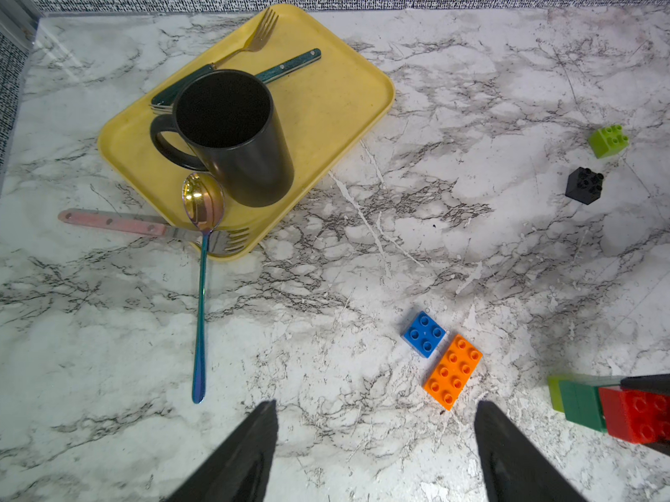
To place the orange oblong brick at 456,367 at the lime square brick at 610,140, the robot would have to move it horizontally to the right in the image.
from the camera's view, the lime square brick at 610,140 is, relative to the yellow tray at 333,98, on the right.
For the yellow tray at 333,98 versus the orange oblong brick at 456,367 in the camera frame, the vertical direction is up.
